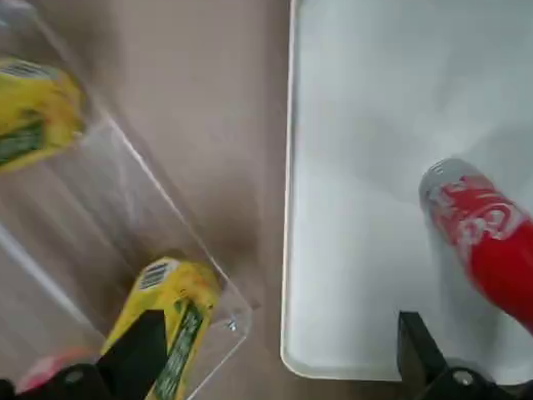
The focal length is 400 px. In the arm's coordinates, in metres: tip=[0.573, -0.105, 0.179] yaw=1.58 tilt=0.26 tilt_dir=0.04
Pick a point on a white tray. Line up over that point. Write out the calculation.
White tray: at (484, 54)
Where the gripper would land: (296, 166)
Error right in the image ≈ 0.139 m
Error up in the image ≈ 0.087 m
Image right, in the arm's axes = (cos(yaw), sin(yaw)) = (cos(1.58), sin(1.58)) = (-0.009, 1.000)
Image up, in the arm's axes = (-sin(yaw), cos(yaw)) = (-1.000, -0.009)
Move = error right · image right + error up · image up = 0.139 · (-0.009, 1.000) + 0.087 · (-1.000, -0.009) = (-0.088, 0.138) m
Target = tip + move = (0.573, -0.105) + (-0.088, 0.138) = (0.485, 0.033) m
Distance to move = √((-0.088)² + 0.138²) = 0.164 m
Lined up to begin with (within 0.02 m)? 0.164 ≥ 0.02, so no
